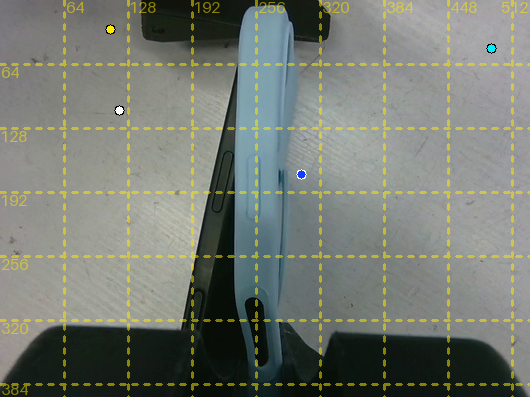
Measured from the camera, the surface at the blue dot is 0.157 meters away.
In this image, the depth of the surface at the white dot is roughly 0.160 meters.
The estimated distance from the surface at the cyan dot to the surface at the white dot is 0.175 meters.
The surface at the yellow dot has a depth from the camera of 0.155 meters.
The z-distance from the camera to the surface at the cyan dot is 0.143 meters.
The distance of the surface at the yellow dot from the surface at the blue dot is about 0.116 meters.
